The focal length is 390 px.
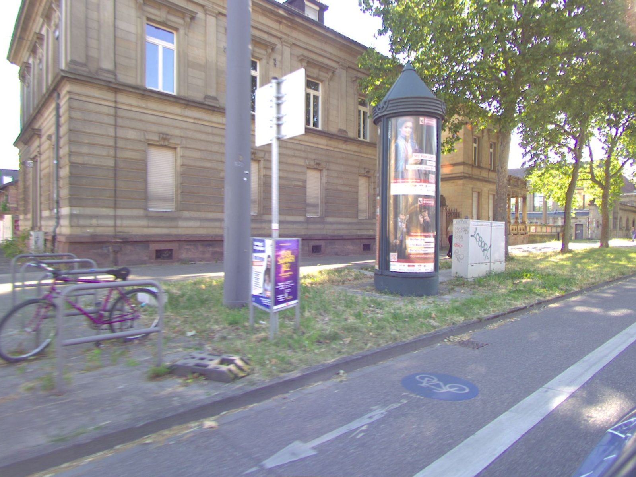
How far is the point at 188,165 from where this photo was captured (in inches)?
529

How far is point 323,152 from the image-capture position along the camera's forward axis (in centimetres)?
1784

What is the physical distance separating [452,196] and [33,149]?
2396cm

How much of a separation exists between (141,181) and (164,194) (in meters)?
0.99

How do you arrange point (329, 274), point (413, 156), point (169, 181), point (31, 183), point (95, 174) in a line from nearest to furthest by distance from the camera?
point (413, 156) → point (329, 274) → point (95, 174) → point (169, 181) → point (31, 183)

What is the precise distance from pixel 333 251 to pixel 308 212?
2.09m

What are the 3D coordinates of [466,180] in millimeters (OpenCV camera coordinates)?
(10006, -3770, 27005)

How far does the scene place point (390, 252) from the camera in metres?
9.10

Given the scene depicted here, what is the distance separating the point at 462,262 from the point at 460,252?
29cm

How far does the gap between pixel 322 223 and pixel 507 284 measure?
29.8 feet

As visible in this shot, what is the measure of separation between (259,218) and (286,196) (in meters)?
1.67

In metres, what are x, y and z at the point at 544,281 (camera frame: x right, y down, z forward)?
(6.05, 1.11, 10.80)

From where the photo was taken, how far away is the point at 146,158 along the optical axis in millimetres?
12664

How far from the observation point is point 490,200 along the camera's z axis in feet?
97.0

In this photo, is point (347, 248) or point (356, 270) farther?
point (347, 248)

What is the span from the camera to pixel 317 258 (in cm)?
1590

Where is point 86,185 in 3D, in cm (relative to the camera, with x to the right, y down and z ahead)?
(-677, -150, 1126)

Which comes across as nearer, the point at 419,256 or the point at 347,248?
the point at 419,256

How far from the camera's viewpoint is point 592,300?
9268 mm

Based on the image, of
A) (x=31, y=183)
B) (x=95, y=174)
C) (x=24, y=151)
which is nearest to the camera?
(x=95, y=174)

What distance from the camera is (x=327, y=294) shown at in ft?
25.7

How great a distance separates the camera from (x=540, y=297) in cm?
875

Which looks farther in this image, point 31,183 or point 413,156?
point 31,183
